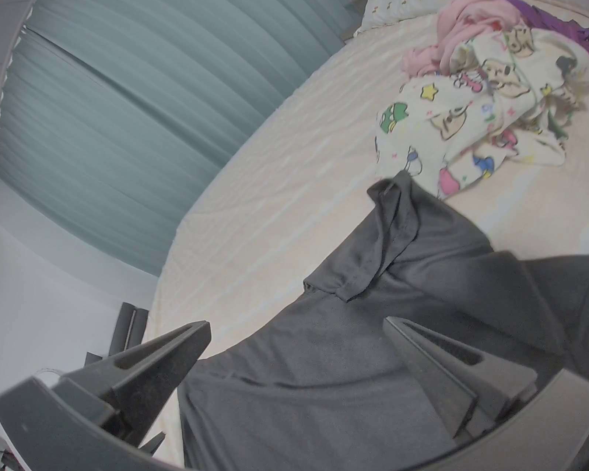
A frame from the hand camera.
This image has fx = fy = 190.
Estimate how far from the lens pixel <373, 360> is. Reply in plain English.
Relative to the camera, pixel <373, 360> sits at a depth of 133 mm.
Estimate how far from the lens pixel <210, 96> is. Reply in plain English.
Relative to the camera, pixel <210, 96> sits at a depth of 1013 mm.
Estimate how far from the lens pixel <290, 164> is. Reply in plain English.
Relative to the camera, pixel <290, 164> sits at a depth of 413 mm.
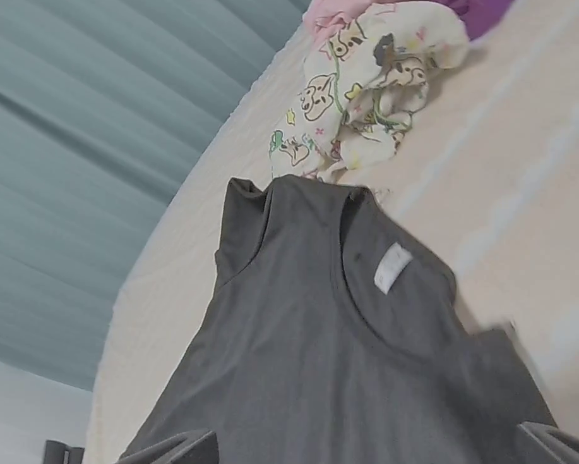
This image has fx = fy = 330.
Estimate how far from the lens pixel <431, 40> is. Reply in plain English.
Relative to the camera, pixel <431, 40> sits at a depth of 233 mm.
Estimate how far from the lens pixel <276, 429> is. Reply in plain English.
Relative to the camera, pixel <276, 429> sits at a depth of 230 mm.
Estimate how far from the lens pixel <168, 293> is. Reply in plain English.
Relative to the camera, pixel <168, 293> sits at a depth of 688 mm.
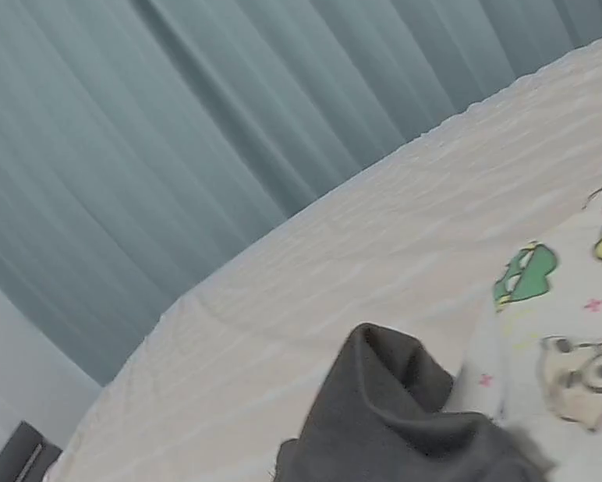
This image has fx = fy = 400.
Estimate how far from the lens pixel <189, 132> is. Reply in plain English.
Relative to the camera, pixel <189, 132> sits at a depth of 1551 mm.
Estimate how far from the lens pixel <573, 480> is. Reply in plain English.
Relative to the camera, pixel <573, 480> sits at a depth of 82 mm.
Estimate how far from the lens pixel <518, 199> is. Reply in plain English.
Relative to the camera, pixel <518, 199> sits at a depth of 329 mm.
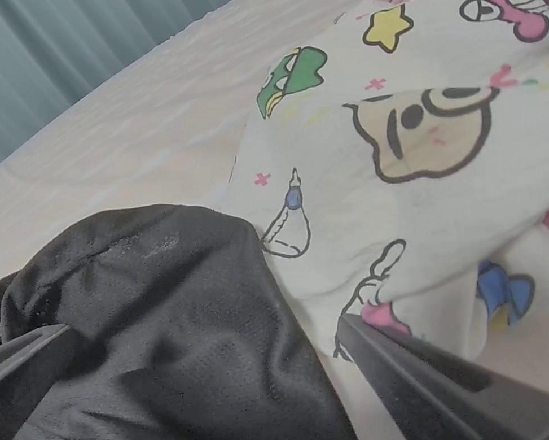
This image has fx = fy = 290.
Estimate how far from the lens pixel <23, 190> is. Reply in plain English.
Relative to the camera, pixel <23, 190> sits at a depth of 367 mm.
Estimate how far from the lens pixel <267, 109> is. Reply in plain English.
Relative to the camera, pixel <267, 109> sits at a depth of 138 mm.
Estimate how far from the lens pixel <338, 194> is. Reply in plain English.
Relative to the camera, pixel <338, 194> sits at a depth of 90 mm.
